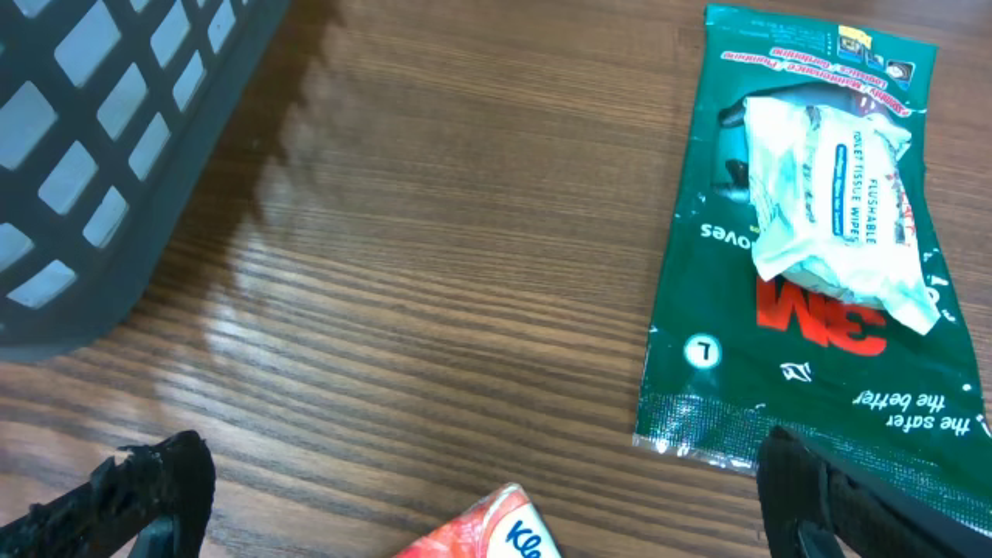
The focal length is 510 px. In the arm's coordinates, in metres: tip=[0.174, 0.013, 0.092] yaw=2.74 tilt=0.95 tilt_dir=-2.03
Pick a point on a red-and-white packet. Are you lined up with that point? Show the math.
Red-and-white packet: pixel (498, 532)
Spot straight below the gripper: (469, 502)
Error right in the image ≈ 0.009 m
Error up in the image ≈ -0.010 m
Image right, in the arm's axes = (cos(yaw), sin(yaw)) = (cos(2.74), sin(2.74)) = (-0.920, 0.391)
Image up, in the arm's axes = (-sin(yaw), cos(yaw)) = (-0.391, -0.920)
Move = error right × image right + error up × image up = 0.009 × (-0.920, 0.391) + (-0.010) × (-0.391, -0.920) = (-0.004, 0.013) m
Target = tip + move = (0.174, 0.013) + (-0.004, 0.013) = (0.170, 0.026) m
Distance to move = √((-0.004)² + 0.013²) = 0.014 m
Lined up (within 0.02 m)? 0.014 < 0.02, so yes
